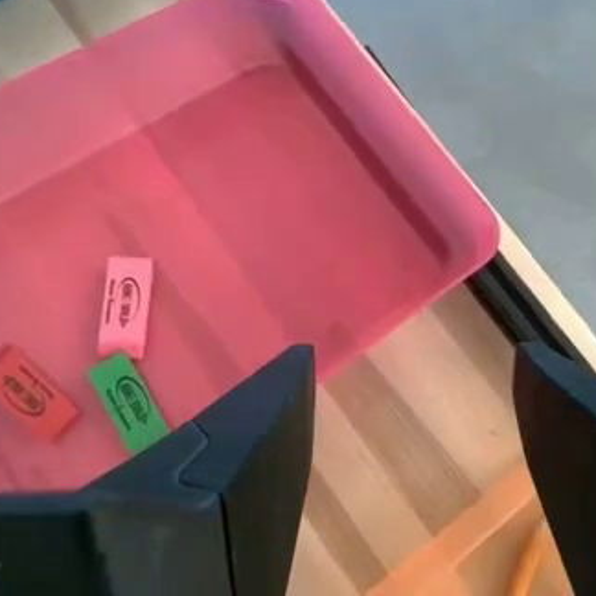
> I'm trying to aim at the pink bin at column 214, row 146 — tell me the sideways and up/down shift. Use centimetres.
left: 9.6 centimetres and up: 0.1 centimetres
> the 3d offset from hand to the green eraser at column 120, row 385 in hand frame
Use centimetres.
left: 12.8 centimetres, down: 9.7 centimetres and forward: 14.9 centimetres
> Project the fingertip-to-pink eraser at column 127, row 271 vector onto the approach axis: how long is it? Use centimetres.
18.4 centimetres
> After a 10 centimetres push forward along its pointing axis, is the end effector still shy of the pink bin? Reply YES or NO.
YES
